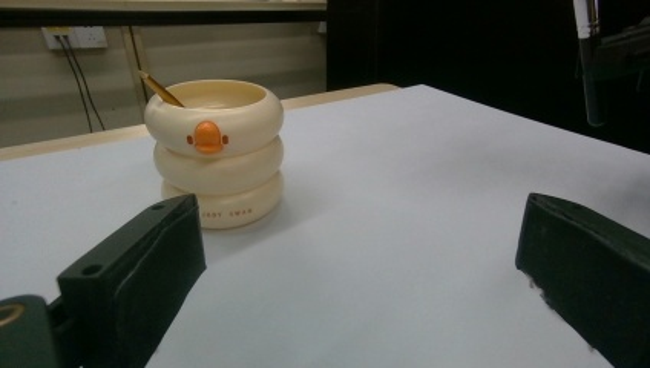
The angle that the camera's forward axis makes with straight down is 58 degrees.
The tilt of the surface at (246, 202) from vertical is 14 degrees.
